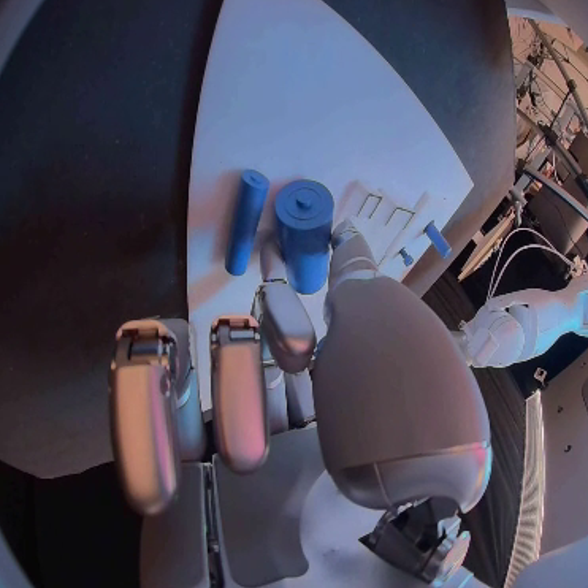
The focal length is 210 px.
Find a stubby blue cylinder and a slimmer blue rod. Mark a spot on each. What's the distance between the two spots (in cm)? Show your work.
Stubby blue cylinder: at (306, 225), depth: about 10.7 cm
Slimmer blue rod: at (244, 219), depth: about 9.8 cm
Difference in the image plane: about 3.0 cm
Depth difference = 10.7 - 9.8 = 0.9 cm
Straight-line distance = sqrt(difference in the image plane^2 + depth difference^2) = sqrt(3.0^2 + 0.9^2) = 3.1 cm
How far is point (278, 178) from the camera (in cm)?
10.9
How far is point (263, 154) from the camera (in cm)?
9.5
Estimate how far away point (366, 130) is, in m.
0.116
